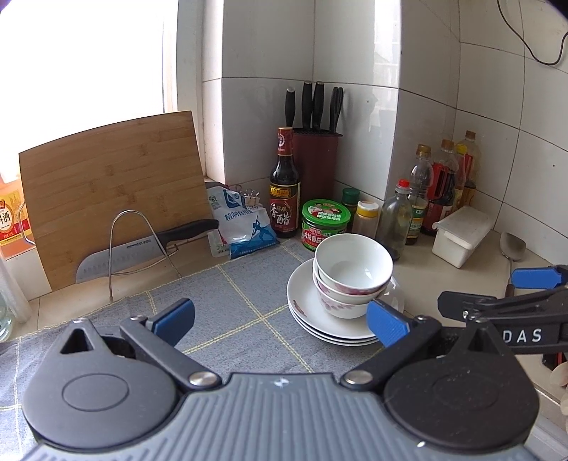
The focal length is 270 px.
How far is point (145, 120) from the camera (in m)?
0.409
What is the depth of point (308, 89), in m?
0.543
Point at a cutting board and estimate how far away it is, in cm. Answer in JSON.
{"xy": [107, 188], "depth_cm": 38.3}
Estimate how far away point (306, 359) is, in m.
0.332
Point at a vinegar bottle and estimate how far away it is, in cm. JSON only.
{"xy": [284, 184], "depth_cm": 54.2}
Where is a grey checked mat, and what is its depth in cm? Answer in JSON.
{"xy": [227, 301], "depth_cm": 42.7}
